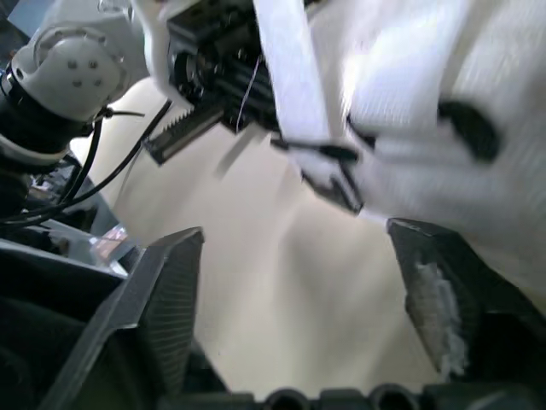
Hey, which is nearer the camera, pixel <383, 65> or the black buckle at <339, 193>? Tell me briefly.
Pixel <383, 65> sits closer.
So how far away from us is pixel <258, 316> in this picture? Tell me briefly.
Somewhere near 15.2 cm.
For pixel <239, 38> and pixel <502, 244>, whose distance to the camera is larger? Tell me briefly.
Pixel <239, 38>, I'd say.
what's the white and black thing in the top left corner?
It's part of another robot arm, with a white joint housing and black cables.
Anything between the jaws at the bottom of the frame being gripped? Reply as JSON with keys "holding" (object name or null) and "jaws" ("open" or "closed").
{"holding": null, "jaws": "open"}
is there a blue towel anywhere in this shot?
No, no blue towel in view.
